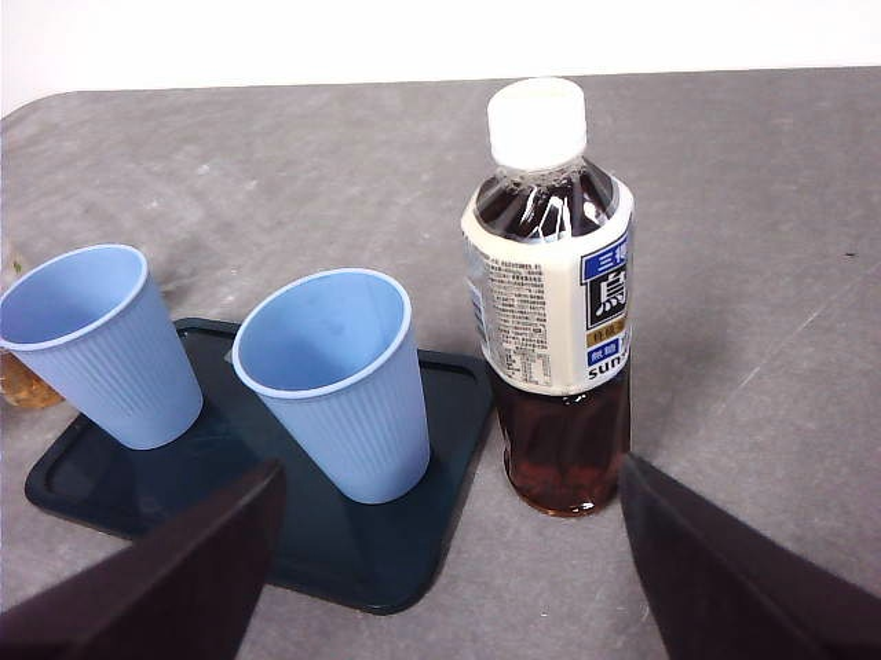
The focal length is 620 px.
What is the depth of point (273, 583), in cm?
30.7
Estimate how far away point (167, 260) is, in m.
0.534
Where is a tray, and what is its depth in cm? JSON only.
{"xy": [368, 557], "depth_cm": 31.0}
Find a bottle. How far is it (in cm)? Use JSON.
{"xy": [548, 220], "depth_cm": 20.0}
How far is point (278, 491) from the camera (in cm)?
11.8
